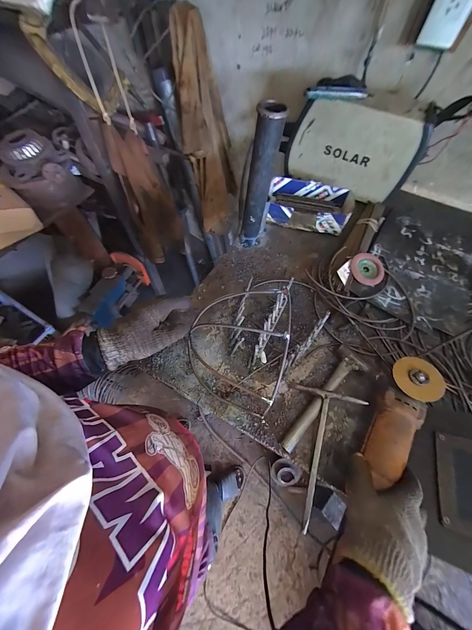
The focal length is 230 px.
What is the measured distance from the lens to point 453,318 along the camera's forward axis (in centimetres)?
53.0

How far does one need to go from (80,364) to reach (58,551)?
0.824 feet

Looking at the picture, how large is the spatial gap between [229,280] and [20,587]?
0.523 meters

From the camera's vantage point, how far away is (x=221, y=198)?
1.082m

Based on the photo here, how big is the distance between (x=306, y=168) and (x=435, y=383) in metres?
0.670

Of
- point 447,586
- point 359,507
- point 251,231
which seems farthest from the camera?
point 447,586

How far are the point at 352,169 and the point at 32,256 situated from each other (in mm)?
1551

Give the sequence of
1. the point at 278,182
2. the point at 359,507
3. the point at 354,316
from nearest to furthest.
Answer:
1. the point at 359,507
2. the point at 354,316
3. the point at 278,182

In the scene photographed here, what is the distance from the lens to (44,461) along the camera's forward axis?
6.91 inches

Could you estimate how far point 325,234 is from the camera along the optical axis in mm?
666

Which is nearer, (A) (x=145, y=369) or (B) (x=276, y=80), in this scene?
(A) (x=145, y=369)

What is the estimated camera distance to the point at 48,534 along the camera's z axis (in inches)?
5.57

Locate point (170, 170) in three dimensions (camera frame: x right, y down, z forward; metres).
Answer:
(-0.322, -0.706, 1.139)

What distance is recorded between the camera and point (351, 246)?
59.8cm

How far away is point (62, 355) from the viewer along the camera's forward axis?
0.339 meters

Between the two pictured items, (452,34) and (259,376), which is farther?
(452,34)

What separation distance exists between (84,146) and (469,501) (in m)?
1.407

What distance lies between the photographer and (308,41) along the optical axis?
0.662m

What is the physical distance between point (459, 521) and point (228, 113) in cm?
125.0

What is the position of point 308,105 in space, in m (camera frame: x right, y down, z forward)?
(0.186, -0.533, 0.591)

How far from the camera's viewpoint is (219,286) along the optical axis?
56.4 cm

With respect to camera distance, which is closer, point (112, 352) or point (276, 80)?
point (112, 352)

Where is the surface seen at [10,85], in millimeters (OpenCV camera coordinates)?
(-981, -995, 1009)
